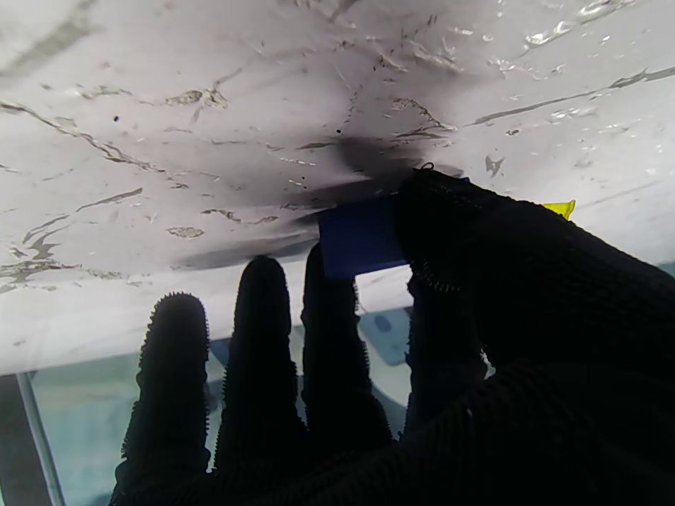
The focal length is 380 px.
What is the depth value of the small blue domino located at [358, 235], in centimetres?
10.9 cm or so.

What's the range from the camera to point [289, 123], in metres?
About 0.069 m.

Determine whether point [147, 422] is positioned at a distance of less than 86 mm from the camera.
Nope.

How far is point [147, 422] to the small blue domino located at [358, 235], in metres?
Roughly 0.079 m.

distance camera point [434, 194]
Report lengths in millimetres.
Maybe 87 mm.

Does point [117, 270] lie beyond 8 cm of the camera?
Yep.

